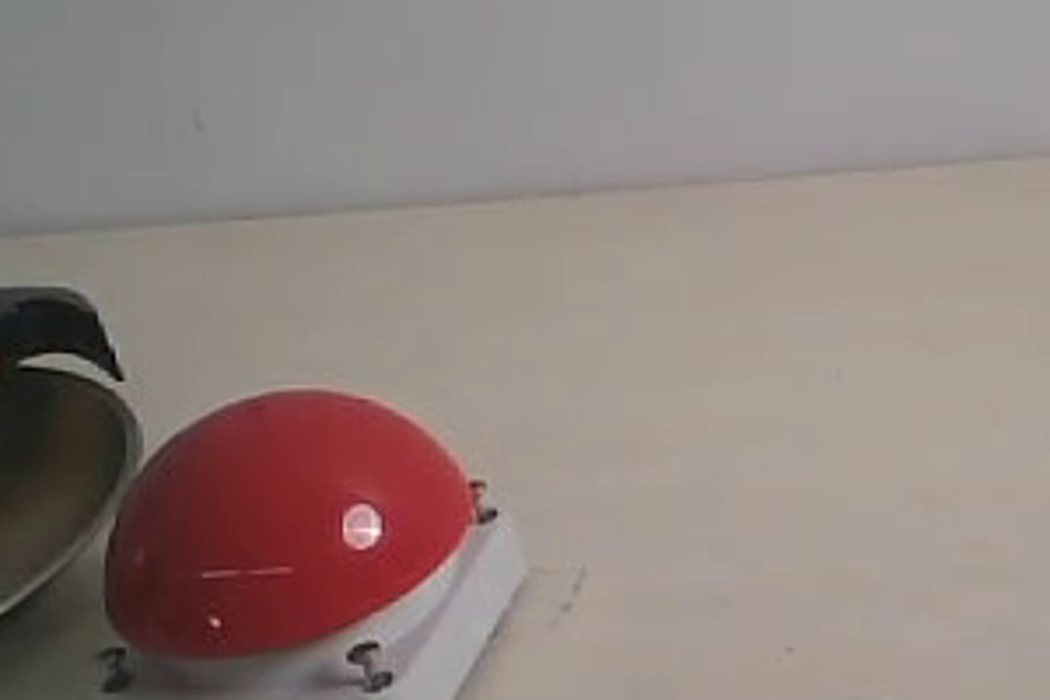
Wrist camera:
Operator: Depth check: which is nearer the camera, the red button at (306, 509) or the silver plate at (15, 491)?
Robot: The red button is the nearer one.
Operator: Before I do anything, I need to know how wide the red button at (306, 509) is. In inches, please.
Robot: About 3.5 in, judging by the image.
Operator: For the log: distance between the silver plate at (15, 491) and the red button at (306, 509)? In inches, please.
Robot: It's about 7.8 in.
